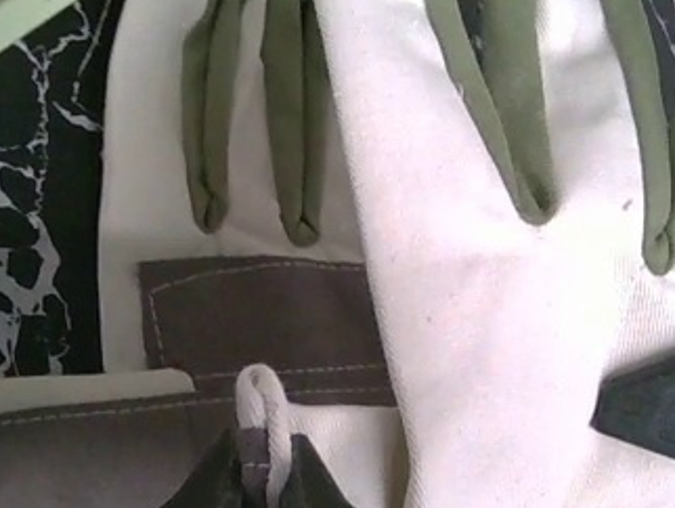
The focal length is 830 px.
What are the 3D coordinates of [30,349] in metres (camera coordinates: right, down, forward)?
(-0.080, 0.025, 0.206)

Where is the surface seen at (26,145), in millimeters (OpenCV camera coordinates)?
(-82, -28, 213)

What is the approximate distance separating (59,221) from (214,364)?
0.057m

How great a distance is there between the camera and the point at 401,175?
0.544 ft

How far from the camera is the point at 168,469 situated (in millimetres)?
202

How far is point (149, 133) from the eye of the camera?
0.750 ft

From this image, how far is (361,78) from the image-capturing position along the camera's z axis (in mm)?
168

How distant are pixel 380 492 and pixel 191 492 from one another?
0.072 m

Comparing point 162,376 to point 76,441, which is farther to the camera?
point 162,376

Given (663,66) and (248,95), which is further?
(663,66)

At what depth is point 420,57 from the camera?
0.174 m

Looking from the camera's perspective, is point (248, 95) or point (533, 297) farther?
point (248, 95)

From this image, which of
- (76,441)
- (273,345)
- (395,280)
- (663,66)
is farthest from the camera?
(663,66)

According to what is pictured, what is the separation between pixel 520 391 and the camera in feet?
0.573

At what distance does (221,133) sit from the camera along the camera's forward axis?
23.9 cm

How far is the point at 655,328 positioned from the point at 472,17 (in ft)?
0.580

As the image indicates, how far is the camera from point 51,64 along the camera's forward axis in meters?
0.221

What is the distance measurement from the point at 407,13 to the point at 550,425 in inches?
3.64

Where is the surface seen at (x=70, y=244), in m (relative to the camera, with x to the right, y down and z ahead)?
(-0.072, -0.003, 0.217)

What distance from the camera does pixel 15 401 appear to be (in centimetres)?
18.2

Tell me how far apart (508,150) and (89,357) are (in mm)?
120

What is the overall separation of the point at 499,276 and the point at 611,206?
0.031m

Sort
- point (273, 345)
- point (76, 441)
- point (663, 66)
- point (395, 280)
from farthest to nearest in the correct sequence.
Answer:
point (663, 66) > point (273, 345) > point (76, 441) > point (395, 280)
